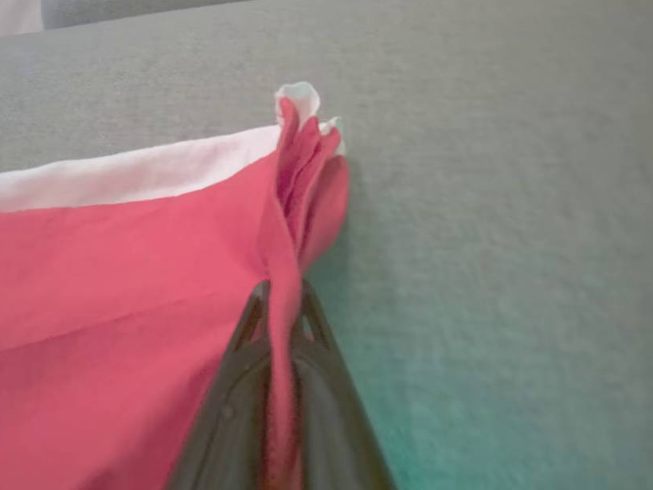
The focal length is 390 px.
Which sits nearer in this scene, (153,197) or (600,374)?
(600,374)

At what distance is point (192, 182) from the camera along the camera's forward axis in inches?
6.50

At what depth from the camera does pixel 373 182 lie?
0.17 metres

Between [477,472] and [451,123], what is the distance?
0.457ft

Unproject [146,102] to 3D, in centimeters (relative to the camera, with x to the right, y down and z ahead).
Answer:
(-9.7, -7.8, 20.4)

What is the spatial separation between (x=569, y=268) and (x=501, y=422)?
0.06 meters

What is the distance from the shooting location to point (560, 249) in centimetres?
15.2

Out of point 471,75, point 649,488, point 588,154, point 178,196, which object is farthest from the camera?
point 471,75

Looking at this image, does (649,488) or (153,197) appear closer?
(649,488)

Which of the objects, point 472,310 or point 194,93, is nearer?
point 472,310

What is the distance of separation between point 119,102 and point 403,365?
7.79 inches

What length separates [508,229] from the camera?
15.7cm

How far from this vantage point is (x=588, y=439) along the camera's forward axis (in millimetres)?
122

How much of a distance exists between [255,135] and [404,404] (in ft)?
0.41

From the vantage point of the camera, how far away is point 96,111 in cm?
20.3

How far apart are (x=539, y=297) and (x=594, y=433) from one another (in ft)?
0.14

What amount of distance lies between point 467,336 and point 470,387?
0.02 meters

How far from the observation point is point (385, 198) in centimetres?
16.5

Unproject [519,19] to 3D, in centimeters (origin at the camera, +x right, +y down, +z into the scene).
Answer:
(10.6, -12.5, 23.2)

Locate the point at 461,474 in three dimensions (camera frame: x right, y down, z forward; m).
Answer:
(0.039, 0.067, 0.117)

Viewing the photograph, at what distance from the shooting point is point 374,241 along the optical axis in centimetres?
15.4

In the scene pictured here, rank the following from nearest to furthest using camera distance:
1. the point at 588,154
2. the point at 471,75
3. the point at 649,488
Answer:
the point at 649,488
the point at 588,154
the point at 471,75

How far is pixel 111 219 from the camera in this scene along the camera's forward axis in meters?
0.14
